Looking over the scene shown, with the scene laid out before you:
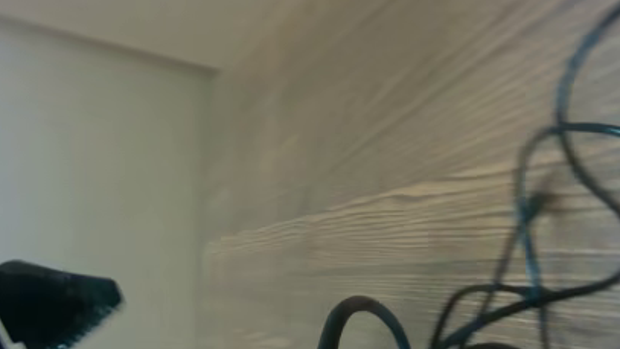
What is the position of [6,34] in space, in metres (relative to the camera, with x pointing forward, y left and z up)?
(0.982, 0.580, 0.267)

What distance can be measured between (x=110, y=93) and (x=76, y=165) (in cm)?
16.6

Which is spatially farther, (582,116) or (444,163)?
(444,163)

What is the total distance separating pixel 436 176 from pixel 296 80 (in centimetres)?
35.1

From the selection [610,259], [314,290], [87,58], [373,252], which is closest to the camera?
[610,259]

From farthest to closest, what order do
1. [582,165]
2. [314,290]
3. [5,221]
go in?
[5,221], [314,290], [582,165]

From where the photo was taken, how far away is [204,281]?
3.345 ft

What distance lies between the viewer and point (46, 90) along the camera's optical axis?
39.16 inches

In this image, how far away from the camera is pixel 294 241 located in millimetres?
664

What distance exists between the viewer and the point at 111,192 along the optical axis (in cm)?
101.5

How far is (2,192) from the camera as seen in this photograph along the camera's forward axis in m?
0.93

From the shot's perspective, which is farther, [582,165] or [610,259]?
[582,165]

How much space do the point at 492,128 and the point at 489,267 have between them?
0.349ft

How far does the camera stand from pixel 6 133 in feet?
3.12

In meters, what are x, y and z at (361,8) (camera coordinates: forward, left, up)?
(0.585, -0.061, 0.191)

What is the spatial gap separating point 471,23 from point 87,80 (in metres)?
0.85

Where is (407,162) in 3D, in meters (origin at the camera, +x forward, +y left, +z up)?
(0.470, -0.093, 0.011)

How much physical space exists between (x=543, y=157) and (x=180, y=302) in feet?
2.85

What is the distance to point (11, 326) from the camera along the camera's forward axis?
28.1 centimetres

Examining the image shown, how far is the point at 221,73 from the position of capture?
1081 mm

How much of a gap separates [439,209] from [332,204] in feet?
0.61

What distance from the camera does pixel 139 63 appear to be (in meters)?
1.09

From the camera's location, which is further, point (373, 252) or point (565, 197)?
point (373, 252)
